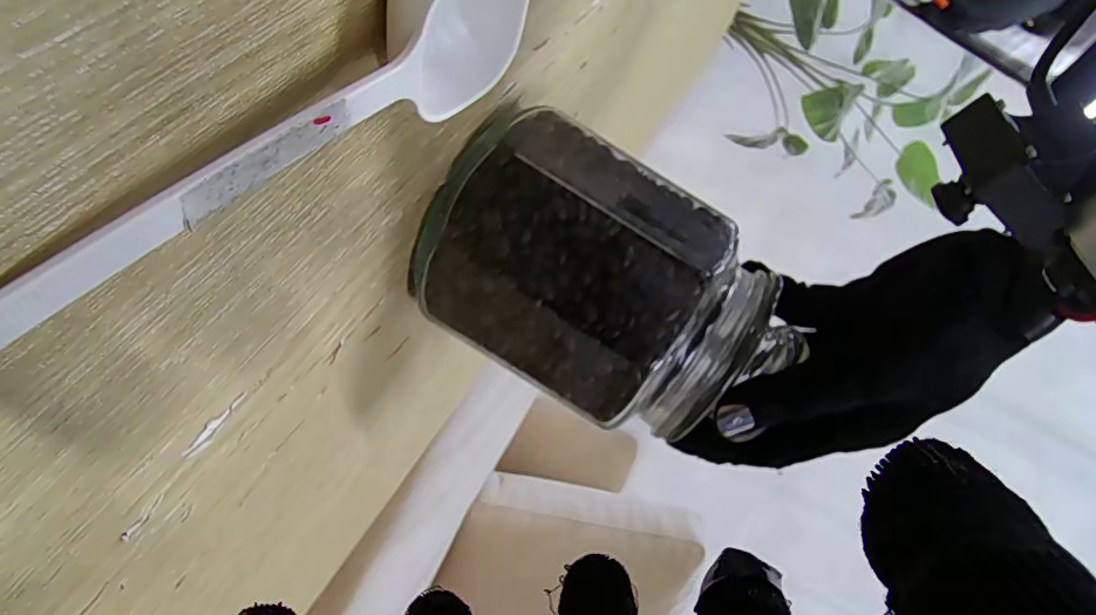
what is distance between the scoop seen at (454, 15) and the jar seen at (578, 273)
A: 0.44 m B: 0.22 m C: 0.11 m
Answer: C
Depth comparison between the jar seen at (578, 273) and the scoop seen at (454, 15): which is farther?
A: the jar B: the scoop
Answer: A
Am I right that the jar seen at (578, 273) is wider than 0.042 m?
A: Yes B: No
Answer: A
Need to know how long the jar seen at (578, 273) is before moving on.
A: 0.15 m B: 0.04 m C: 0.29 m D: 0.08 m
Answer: A
